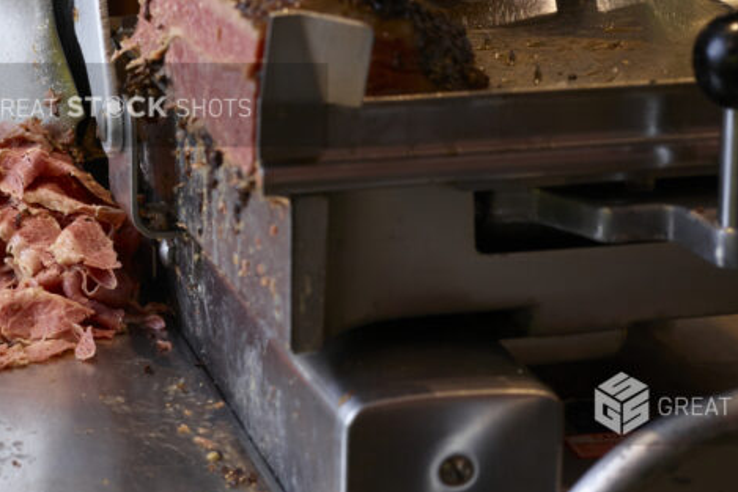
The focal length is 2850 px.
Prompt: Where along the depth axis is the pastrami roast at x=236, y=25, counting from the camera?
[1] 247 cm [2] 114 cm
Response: 2

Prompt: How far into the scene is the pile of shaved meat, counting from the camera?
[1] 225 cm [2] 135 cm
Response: 2

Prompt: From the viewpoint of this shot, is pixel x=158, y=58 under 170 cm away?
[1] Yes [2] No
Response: 1

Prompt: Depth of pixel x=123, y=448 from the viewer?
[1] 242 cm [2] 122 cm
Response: 2

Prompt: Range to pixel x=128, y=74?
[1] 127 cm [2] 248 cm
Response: 1

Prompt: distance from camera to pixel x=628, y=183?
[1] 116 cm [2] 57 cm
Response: 1

